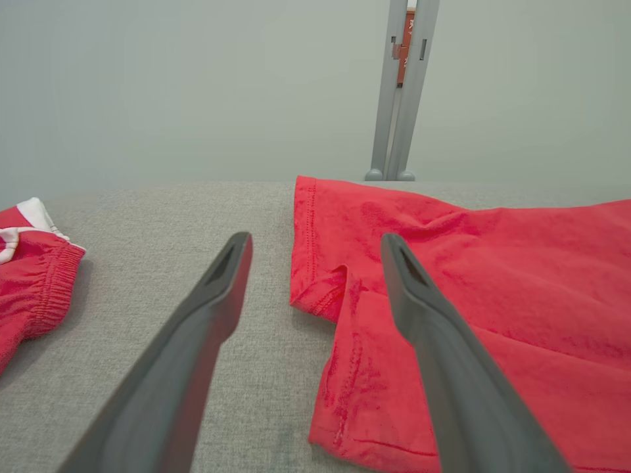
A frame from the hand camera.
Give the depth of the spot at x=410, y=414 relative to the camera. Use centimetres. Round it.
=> Estimated at 16 centimetres.
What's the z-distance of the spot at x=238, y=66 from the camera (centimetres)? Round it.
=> Depth: 58 centimetres.
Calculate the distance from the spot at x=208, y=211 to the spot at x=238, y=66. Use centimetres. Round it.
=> Around 39 centimetres, point to point.
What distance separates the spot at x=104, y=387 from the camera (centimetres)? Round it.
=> Depth: 18 centimetres.
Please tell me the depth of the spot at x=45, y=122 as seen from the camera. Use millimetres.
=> 621 millimetres, roughly.
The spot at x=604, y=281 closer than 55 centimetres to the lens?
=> Yes.
